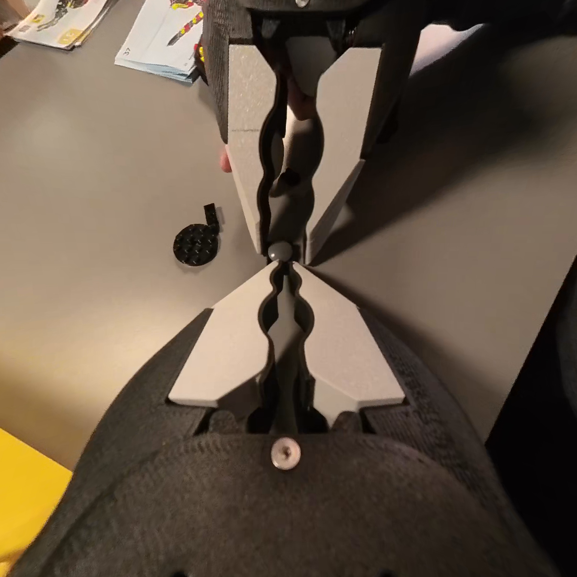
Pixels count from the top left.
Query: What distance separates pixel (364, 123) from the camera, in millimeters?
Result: 111 millimeters
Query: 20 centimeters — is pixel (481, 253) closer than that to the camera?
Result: yes
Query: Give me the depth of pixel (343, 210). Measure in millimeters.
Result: 166 millimeters
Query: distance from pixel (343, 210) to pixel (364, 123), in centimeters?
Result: 5.9 centimeters
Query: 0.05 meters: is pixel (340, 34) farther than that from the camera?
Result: yes
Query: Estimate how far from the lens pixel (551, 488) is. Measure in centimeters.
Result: 16.4 centimeters
